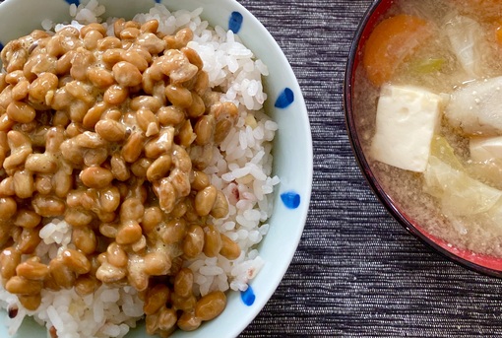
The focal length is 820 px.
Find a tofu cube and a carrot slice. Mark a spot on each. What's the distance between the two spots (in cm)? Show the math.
Tofu cube: pixel (406, 126), depth ≈ 24.7 cm
Carrot slice: pixel (393, 45), depth ≈ 25.5 cm
Gap across the image ≈ 2.6 cm
Depth gap = 25.5 - 24.7 = 0.8 cm
Straight-line distance = √(gap across the image² + depth gap²) = √(2.6² + 0.8²) = 2.7 cm
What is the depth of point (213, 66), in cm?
23.7
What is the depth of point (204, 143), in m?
0.227
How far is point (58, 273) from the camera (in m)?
0.218
